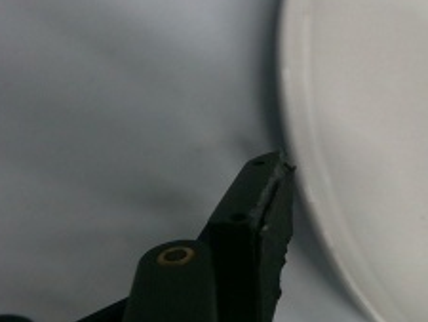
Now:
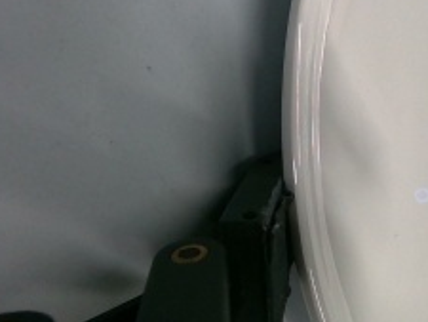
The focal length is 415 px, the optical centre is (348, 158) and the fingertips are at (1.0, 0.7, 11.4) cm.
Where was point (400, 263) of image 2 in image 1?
out of view
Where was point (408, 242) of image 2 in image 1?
out of view
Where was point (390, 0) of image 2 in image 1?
[374, 23]
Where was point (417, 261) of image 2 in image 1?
out of view
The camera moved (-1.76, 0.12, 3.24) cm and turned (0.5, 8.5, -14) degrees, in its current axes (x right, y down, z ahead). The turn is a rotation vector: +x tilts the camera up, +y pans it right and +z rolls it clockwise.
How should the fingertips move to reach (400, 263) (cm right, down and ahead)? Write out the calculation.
Match in image 1: out of view, so can't triangulate
Depth by eye ≈ 16.3 cm
Right of the camera = (x − centre x) × depth / focal length = (400 − 348) × 16.3 / 415 = 2.0 cm
Down from the camera = (y − centre y) × depth / focal length = (263 − 158) × 16.3 / 415 = 4.1 cm
From the fingertips = (right, down, depth) − fingertips = (2.0, 4.1, 16.3) − (1.0, 0.7, 11.4) = (1.0, 3.4, 4.9) cm
If I closed now, would that point be between the fingertips? no
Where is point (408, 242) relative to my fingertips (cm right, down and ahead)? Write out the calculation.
Match in image 1: out of view, so can't triangulate
Depth by eye ≈ 17.0 cm
Right of the camera = (x − centre x) × depth / focal length = (408 − 348) × 17.0 / 415 = 2.5 cm
Down from the camera = (y − centre y) × depth / focal length = (242 − 158) × 17.0 / 415 = 3.4 cm
From the fingertips = (right, down, depth) − fingertips = (2.5, 3.4, 17.0) − (1.0, 0.7, 11.4) = (1.5, 2.7, 5.6) cm
If I closed now, would that point be between the fingertips? no
